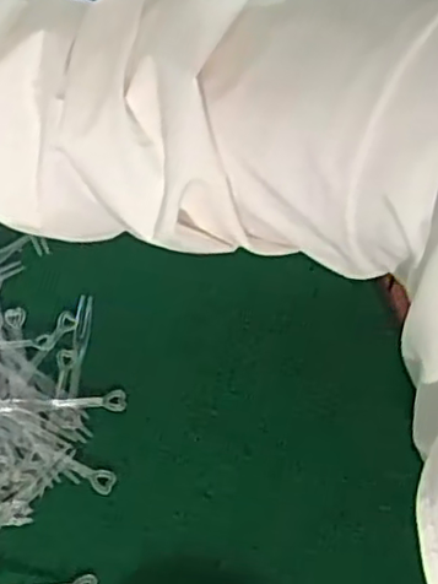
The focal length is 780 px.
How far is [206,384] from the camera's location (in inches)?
17.54

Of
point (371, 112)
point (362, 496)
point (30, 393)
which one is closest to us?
point (371, 112)

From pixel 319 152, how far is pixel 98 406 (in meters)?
0.24

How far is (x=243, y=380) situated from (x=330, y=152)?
0.20 metres

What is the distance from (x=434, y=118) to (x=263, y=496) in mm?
239

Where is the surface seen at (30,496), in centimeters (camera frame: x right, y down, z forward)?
(-10.3, 11.1, 42.2)

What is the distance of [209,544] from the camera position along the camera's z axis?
40.9 centimetres

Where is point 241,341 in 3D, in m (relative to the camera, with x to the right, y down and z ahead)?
(0.012, 0.028, 0.444)

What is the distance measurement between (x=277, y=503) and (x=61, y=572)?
117 mm

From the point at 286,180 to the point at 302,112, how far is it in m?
0.02

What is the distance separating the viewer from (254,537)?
40.7 centimetres

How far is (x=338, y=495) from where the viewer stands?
40.4 cm

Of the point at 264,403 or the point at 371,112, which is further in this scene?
the point at 264,403

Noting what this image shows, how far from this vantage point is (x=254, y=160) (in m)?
0.28

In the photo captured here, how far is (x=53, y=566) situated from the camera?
1.330 feet

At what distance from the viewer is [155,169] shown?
0.30 metres

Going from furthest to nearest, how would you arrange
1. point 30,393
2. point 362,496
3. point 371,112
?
point 30,393, point 362,496, point 371,112

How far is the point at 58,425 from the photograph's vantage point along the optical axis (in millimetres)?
439

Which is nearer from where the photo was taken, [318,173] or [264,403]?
[318,173]

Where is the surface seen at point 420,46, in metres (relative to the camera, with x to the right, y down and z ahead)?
(0.061, -0.075, 0.241)

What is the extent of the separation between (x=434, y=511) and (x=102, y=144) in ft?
0.59

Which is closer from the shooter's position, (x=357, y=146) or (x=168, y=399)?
(x=357, y=146)

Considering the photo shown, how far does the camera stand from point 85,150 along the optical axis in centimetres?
30.8
